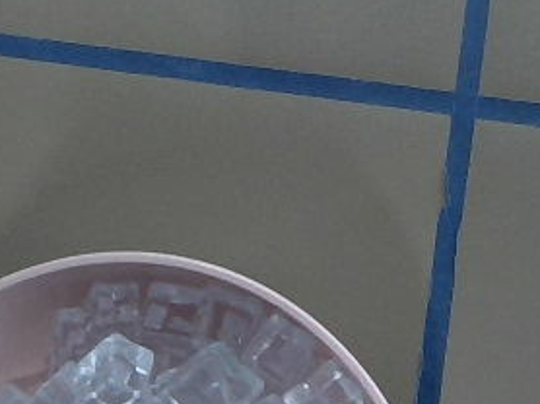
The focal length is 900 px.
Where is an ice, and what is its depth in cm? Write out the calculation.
Position in the image: (278, 352)
Opposite edges: (259, 330), (305, 376)
Size in the image = sqrt((305 - 259)^2 + (376 - 330)^2) = 65 px
True size: about 2.3 cm
Depth = focal length * true size / size in the image = 900 * 2.3 / 65 = 31.8 cm
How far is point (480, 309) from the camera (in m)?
0.378
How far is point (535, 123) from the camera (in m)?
0.386
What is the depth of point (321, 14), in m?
0.396
